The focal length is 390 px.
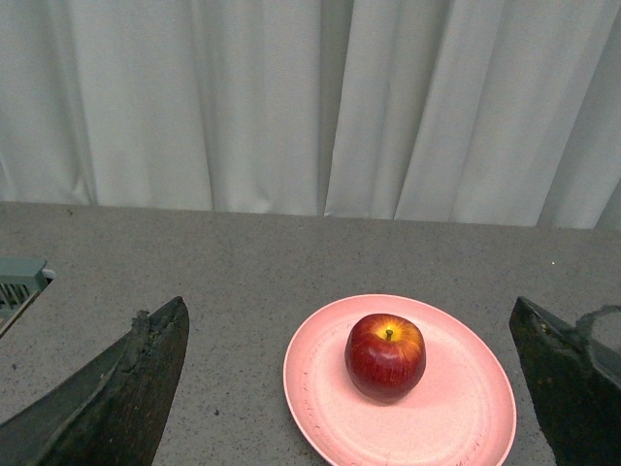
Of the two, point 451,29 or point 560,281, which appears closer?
point 451,29

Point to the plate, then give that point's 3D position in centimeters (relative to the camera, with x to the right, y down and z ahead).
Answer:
(456, 409), at (14.7, 17.0, 38.4)

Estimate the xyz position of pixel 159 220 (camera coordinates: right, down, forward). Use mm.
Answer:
(-259, -31, 667)

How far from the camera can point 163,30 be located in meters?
0.538

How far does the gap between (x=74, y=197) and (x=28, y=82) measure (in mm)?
198

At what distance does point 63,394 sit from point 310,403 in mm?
343

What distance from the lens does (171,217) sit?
2.217 feet

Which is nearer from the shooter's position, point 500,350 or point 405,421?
point 405,421

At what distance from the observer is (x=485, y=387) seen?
1.303 feet

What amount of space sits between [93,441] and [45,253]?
2.058ft

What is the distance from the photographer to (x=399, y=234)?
669 millimetres

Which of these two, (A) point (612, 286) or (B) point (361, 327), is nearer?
(B) point (361, 327)

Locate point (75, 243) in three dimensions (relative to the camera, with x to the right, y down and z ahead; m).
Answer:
(-0.367, 0.007, 0.601)

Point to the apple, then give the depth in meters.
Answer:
(385, 356), 0.349 meters

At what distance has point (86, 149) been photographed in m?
0.656

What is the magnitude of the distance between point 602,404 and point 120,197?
745mm

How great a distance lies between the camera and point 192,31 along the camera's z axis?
551mm

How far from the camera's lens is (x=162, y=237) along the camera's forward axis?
0.625 meters

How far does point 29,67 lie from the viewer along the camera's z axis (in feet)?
1.878
